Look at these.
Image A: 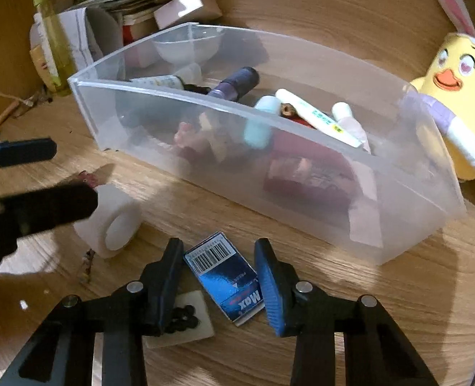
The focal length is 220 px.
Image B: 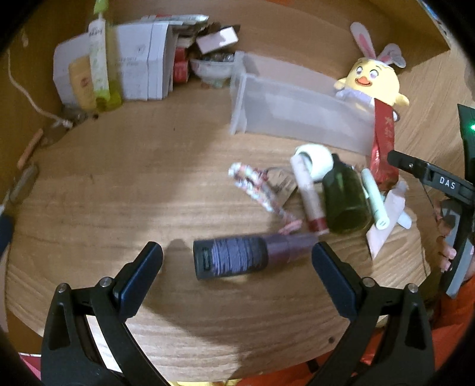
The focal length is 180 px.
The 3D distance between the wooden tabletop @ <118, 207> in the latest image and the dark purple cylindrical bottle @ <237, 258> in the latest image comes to 0.113 m.
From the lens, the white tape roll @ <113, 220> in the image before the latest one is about 0.100 m away.
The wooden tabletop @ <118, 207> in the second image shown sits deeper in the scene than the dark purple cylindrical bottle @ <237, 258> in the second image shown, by 0.027 m.
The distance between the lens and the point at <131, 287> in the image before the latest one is 0.073 m.
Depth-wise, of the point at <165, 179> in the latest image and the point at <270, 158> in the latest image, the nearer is the point at <165, 179> in the latest image.
